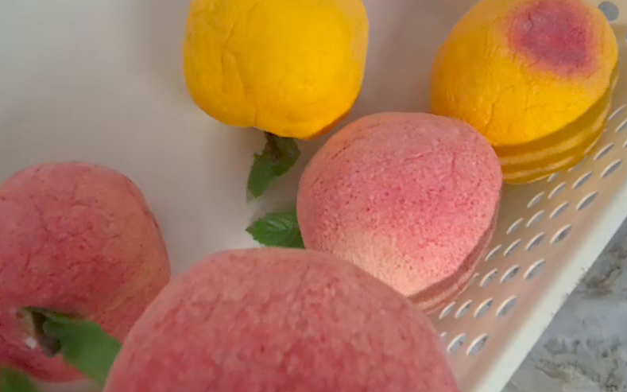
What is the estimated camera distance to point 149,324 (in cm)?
10.0

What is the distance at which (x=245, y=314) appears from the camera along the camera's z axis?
9.3 cm

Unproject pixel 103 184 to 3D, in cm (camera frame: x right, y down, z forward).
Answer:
(-6.8, -0.4, 17.1)

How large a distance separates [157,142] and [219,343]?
0.506 feet

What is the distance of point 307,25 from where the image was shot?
176 millimetres

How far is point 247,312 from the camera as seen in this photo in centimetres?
9.3

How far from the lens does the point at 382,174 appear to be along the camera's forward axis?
0.560 feet

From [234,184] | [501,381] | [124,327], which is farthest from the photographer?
[234,184]

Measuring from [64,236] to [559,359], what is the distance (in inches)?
7.84

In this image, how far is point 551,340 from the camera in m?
0.235

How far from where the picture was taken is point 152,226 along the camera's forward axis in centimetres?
18.1

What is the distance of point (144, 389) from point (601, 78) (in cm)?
17.7

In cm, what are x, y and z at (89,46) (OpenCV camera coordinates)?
(-10.1, -6.3, 23.4)

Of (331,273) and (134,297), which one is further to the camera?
(134,297)

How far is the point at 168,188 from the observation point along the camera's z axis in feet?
0.739

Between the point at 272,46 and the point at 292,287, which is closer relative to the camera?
the point at 292,287

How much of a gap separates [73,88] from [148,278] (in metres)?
0.103

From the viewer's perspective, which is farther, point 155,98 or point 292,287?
point 155,98

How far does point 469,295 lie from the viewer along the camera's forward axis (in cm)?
18.4

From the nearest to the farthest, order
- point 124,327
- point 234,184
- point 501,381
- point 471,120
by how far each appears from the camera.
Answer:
point 501,381
point 124,327
point 471,120
point 234,184

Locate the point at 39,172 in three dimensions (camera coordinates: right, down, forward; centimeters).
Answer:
(-8.7, -0.7, 16.7)

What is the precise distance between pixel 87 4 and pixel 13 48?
3.7 centimetres

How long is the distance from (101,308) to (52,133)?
0.096 m
